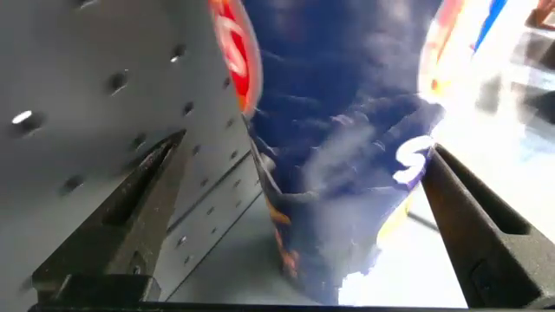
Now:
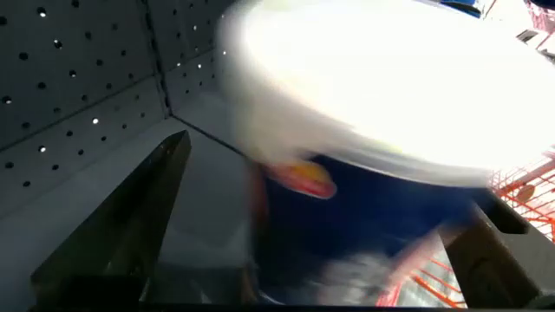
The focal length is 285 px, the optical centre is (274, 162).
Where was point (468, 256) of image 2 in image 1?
on the gripper
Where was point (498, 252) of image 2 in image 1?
on the gripper
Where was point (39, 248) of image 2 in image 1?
out of view
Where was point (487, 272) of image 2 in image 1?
on the gripper
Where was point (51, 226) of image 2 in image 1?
out of view
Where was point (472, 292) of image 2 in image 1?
on the gripper
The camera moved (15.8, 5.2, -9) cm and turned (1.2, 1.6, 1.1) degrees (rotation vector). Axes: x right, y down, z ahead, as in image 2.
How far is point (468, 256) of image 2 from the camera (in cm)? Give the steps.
Same point in image 1: it moves with the camera, so can't triangulate
Estimated depth ≈ 8.6 cm
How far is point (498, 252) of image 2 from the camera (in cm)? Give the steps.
Same point in image 1: it moves with the camera, so can't triangulate
Estimated depth ≈ 7.5 cm
